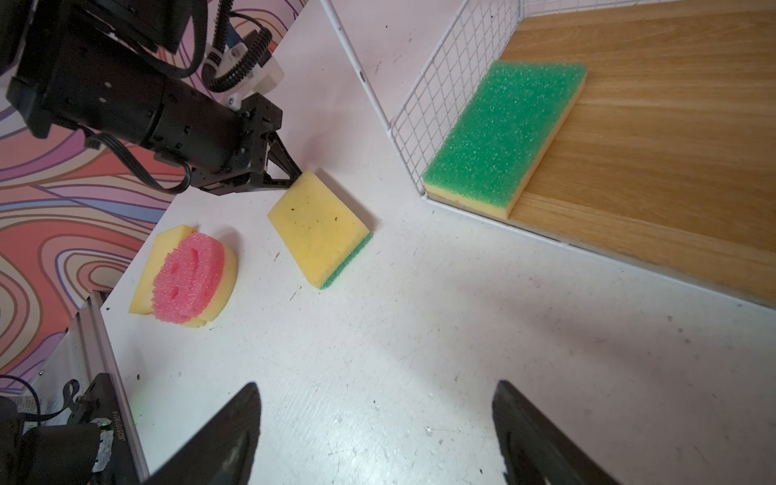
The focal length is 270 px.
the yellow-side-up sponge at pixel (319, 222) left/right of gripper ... Left.
